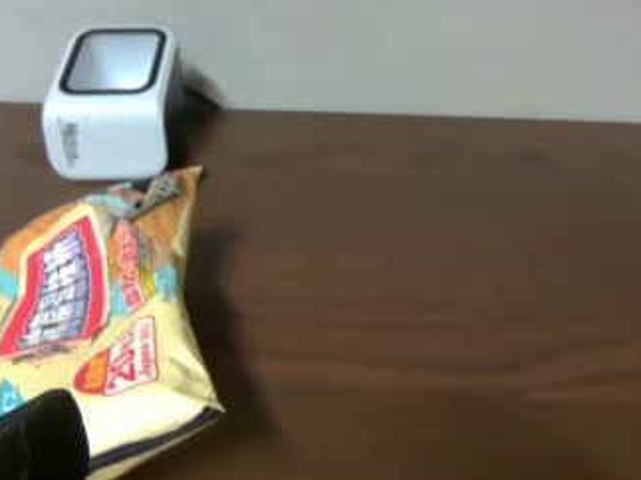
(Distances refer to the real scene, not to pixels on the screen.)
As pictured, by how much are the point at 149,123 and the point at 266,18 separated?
0.526ft

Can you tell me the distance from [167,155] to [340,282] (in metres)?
0.189

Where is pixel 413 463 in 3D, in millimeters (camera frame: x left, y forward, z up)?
(-41, 281, -97)

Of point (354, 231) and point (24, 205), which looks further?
point (24, 205)

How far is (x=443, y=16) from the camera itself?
1.787 feet

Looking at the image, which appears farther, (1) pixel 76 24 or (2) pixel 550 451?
(1) pixel 76 24

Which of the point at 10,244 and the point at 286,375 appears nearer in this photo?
the point at 286,375

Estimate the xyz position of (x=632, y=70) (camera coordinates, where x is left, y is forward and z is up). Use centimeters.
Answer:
(-28.1, 54.3, 15.3)

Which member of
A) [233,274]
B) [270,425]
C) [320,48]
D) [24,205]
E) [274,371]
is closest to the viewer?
[270,425]

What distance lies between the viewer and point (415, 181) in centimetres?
49.0

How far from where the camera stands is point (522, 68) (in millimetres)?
558

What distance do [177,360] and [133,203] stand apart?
0.125 metres

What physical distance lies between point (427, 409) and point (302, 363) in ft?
0.228

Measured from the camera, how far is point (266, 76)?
601mm

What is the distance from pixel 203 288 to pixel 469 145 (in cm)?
26.6

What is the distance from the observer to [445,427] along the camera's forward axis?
0.971 ft

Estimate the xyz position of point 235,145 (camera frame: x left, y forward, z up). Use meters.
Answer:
(0.070, 0.558, 0.080)

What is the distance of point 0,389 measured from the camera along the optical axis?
26.4cm

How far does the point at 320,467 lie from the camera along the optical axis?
0.931ft

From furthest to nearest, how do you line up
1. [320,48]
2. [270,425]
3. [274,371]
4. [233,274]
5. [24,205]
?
[320,48] > [24,205] > [233,274] > [274,371] > [270,425]

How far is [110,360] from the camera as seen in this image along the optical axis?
266 millimetres

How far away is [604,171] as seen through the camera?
0.491 meters
